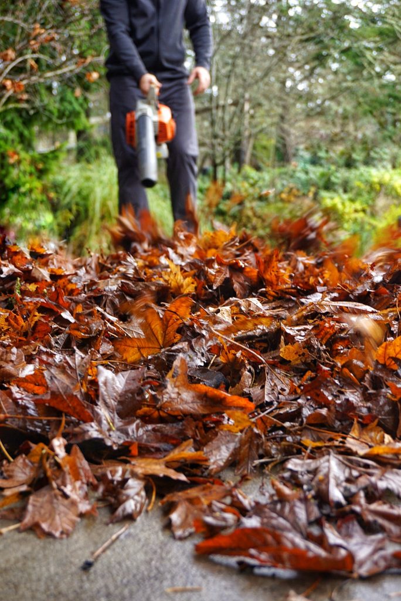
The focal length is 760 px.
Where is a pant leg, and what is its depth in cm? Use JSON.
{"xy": [182, 148], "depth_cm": 329.0}
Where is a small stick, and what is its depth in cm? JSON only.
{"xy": [240, 345], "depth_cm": 157.0}
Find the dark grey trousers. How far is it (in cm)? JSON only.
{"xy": [176, 148], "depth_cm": 329.2}
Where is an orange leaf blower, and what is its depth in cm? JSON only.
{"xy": [149, 135], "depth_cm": 302.0}
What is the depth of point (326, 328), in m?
1.623
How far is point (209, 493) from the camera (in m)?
1.348
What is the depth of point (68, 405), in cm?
142.7
